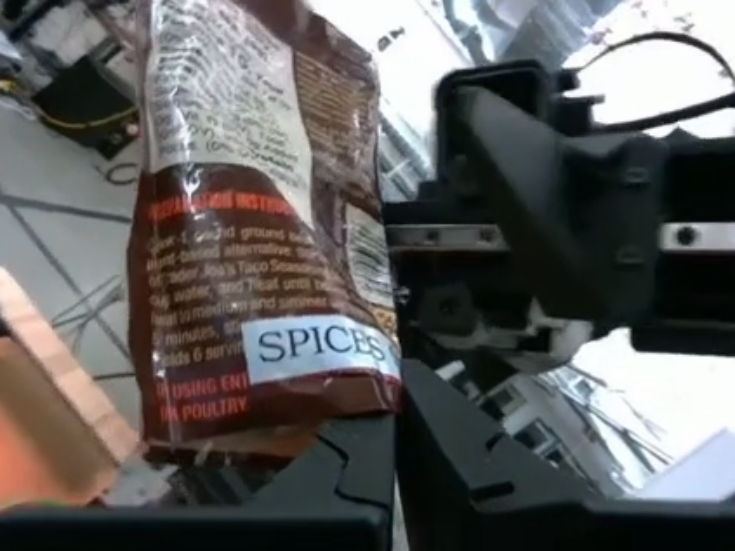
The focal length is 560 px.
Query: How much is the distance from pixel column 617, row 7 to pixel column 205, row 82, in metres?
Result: 3.964 metres
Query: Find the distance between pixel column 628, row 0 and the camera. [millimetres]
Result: 3378 millimetres
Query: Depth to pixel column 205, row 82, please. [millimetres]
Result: 104 millimetres
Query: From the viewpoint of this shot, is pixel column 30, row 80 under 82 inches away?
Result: Nope
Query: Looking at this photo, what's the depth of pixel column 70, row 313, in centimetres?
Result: 250.0 centimetres
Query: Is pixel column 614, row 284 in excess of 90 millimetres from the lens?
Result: Yep
